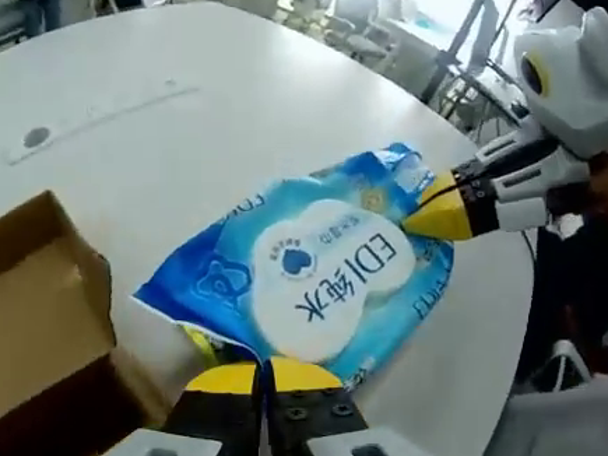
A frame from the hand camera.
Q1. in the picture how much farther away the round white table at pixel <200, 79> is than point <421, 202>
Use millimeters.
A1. By about 207 mm.

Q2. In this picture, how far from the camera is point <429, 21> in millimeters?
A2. The depth is 2801 mm.

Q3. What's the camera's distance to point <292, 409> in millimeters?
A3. Maybe 74 mm.

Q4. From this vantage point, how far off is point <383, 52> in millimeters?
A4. Estimated at 2141 mm.

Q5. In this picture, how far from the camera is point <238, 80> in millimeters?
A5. Around 423 mm.

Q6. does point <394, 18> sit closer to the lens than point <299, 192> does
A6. No

